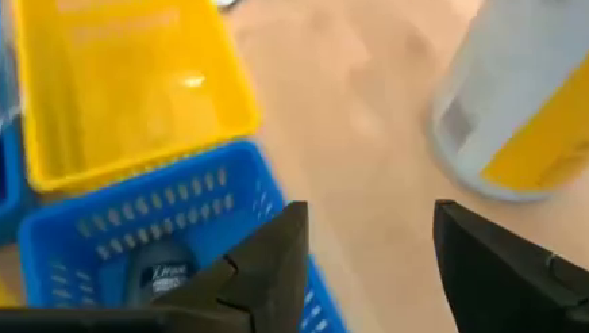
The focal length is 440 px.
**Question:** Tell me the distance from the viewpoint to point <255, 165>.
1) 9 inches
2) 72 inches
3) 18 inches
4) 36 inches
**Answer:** 1) 9 inches

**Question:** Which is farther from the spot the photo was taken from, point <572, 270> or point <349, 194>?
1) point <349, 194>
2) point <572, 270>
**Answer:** 1) point <349, 194>

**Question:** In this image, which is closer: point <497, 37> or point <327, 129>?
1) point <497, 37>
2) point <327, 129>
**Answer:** 1) point <497, 37>

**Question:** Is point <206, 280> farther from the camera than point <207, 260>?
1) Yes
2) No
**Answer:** 2) No

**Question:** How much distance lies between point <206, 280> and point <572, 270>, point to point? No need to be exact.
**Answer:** 2 inches.

